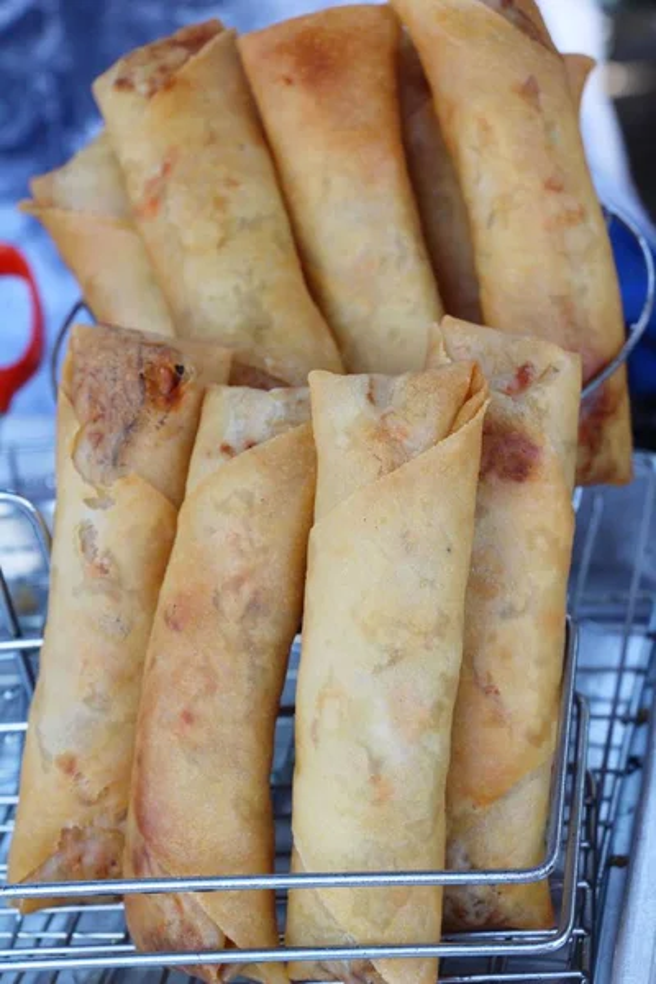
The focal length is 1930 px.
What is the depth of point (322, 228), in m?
0.490
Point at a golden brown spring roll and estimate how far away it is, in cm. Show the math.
Pixel: (510, 624)
Edges: (496, 929), (525, 338)
Apparent size = sqrt((525 - 496)**2 + (929 - 338)**2) = 592 px
Physical size ~ 12.5 cm
Distance = focal length * physical size / apparent size = 1930 * 12.5 / 592 = 40.8 cm
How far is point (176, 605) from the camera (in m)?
0.411
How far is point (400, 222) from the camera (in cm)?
48.5
